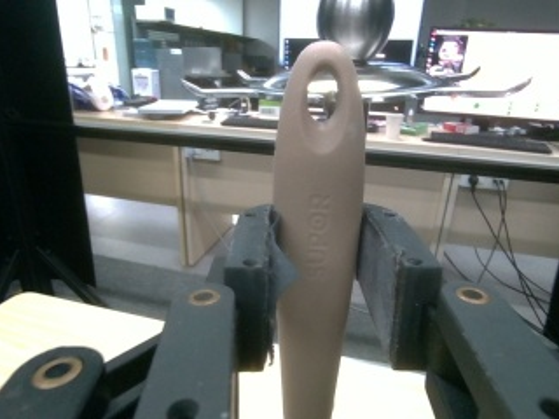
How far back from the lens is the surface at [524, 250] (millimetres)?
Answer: 1458 millimetres
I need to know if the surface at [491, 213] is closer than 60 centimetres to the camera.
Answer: no
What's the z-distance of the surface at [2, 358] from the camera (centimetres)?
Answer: 51.6 centimetres
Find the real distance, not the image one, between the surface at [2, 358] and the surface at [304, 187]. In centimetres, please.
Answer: 60.7 centimetres
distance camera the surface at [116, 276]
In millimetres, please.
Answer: 1875 millimetres
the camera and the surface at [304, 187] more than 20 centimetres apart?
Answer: no
